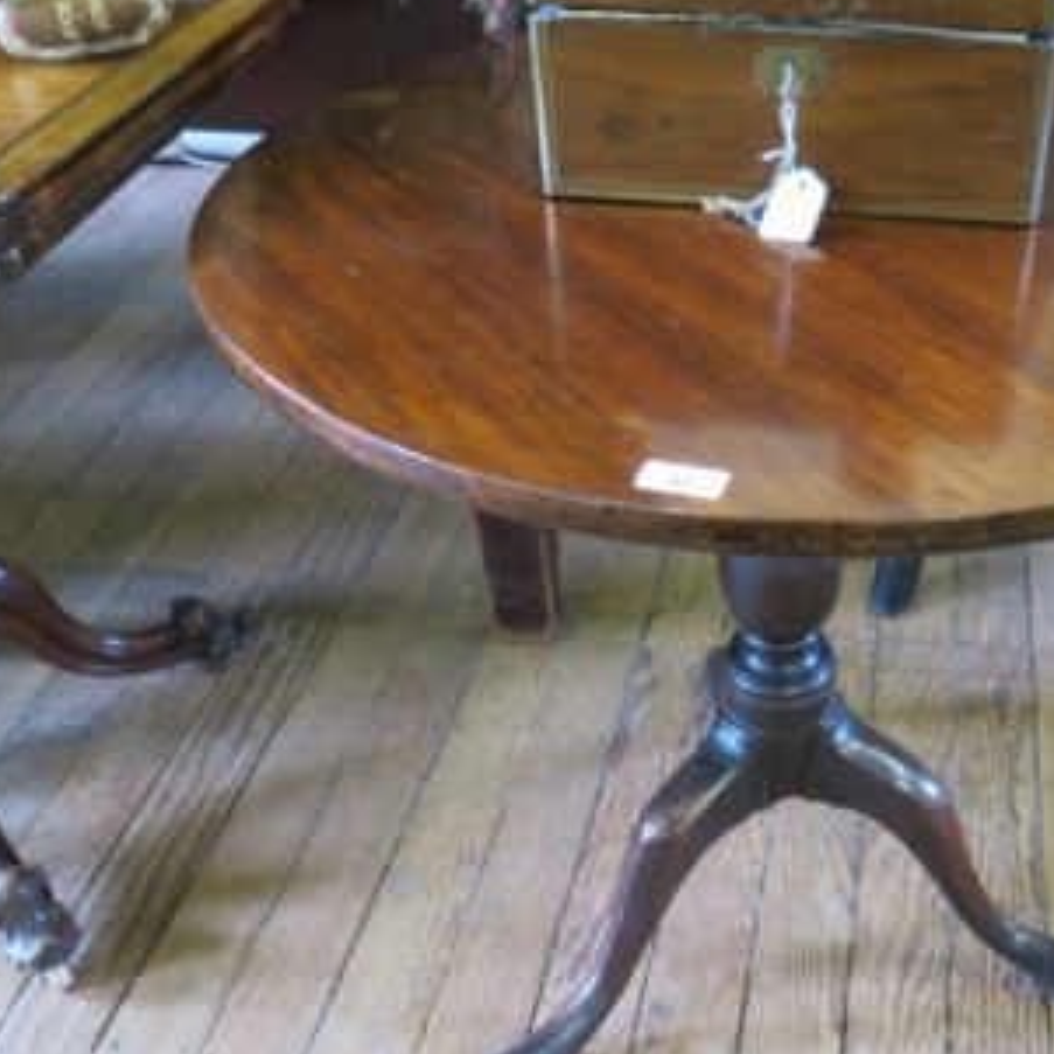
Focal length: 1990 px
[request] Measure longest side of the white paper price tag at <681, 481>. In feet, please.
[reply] 0.2 feet
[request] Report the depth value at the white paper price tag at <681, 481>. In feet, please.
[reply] 4.0 feet
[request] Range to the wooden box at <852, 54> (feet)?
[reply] 4.7 feet
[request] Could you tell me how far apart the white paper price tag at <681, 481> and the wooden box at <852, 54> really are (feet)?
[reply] 1.3 feet
